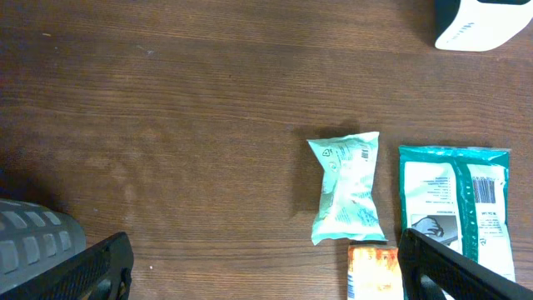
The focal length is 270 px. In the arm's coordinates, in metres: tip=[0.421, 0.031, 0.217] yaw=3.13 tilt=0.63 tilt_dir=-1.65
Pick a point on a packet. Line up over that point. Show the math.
Packet: at (346, 154)
Going straight down, the gripper lands at: (256, 211)
Error right in the image ≈ 0.097 m
Error up in the image ≈ 0.063 m
Image right, in the arm's axes = (cos(yaw), sin(yaw)) = (cos(3.13), sin(3.13)) = (-1.000, 0.012)
Image up, in the arm's axes = (-sin(yaw), cos(yaw)) = (-0.012, -1.000)
Move = error right × image right + error up × image up = 0.097 × (-1.000, 0.012) + 0.063 × (-0.012, -1.000) = (-0.098, -0.062) m
Target = tip + move = (0.421, 0.031) + (-0.098, -0.062) = (0.323, -0.031) m
Distance to move = √((-0.098)² + (-0.062)²) = 0.116 m
Already lined up (within 0.02 m)? 0.116 ≥ 0.02, so no
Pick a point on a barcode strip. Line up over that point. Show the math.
Barcode strip: at (484, 183)
Going straight down, the gripper lands at: (256, 211)
Error right in the image ≈ 0.275 m
Error up in the image ≈ 0.034 m
Image right, in the arm's axes = (cos(yaw), sin(yaw)) = (cos(3.13), sin(3.13)) = (-1.000, 0.012)
Image up, in the arm's axes = (-sin(yaw), cos(yaw)) = (-0.012, -1.000)
Move = error right × image right + error up × image up = 0.275 × (-1.000, 0.012) + 0.034 × (-0.012, -1.000) = (-0.275, -0.031) m
Target = tip + move = (0.421, 0.031) + (-0.275, -0.031) = (0.146, 0.000) m
Distance to move = √((-0.275)² + (-0.031)²) = 0.277 m
Already lined up (within 0.02 m)? 0.277 ≥ 0.02, so no
